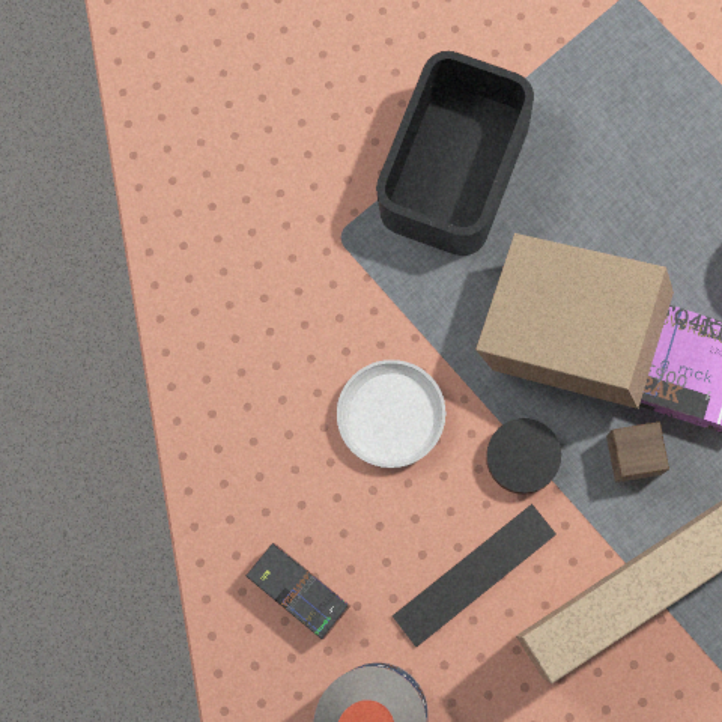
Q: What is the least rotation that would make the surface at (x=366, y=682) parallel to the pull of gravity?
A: 36 degrees
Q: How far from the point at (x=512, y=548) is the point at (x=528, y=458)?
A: 5.8 cm
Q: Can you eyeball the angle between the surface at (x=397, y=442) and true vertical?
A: 90 degrees
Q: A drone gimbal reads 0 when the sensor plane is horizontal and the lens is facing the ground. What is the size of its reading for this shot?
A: 12 degrees
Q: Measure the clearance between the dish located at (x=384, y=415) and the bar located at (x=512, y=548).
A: 6.6 cm
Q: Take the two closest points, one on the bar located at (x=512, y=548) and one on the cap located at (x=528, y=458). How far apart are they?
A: 0.6 cm
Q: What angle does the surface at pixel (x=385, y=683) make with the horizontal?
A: 54 degrees
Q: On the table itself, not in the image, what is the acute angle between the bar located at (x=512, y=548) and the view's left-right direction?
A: 38 degrees
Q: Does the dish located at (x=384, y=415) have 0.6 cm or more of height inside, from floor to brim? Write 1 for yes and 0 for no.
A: 1
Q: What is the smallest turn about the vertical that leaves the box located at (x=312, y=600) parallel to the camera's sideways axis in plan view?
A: 39 degrees
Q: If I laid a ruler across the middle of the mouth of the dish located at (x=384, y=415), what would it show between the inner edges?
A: 6.5 cm
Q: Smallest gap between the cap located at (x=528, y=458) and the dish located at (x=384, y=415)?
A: 3.0 cm
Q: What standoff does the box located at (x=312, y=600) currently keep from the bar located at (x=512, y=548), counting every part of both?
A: 2.6 cm
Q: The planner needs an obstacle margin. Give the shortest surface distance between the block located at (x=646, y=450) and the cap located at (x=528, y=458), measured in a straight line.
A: 3.2 cm
